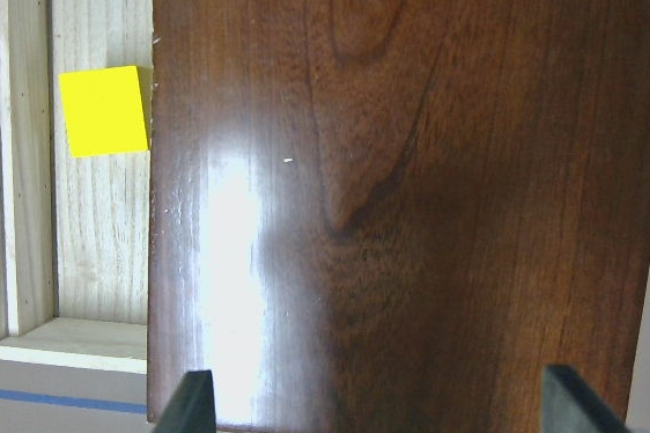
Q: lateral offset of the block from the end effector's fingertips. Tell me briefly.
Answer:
Approximately 14.8 centimeters to the left.
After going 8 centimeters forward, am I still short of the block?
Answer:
Yes.
